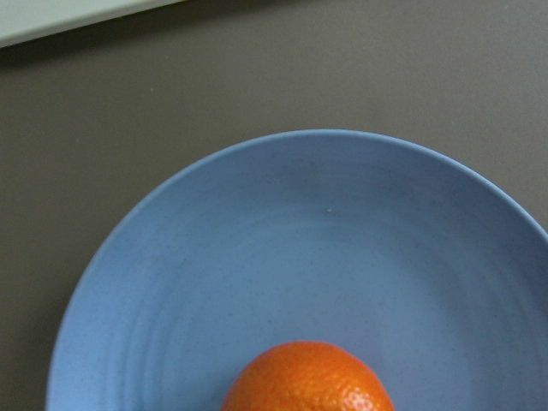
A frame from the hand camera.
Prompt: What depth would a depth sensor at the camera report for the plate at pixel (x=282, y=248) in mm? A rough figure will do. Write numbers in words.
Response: One hundred ninety millimetres

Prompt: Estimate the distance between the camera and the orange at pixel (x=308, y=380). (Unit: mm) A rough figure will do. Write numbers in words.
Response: One hundred forty-one millimetres

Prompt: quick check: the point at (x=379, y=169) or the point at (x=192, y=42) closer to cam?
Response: The point at (x=379, y=169)

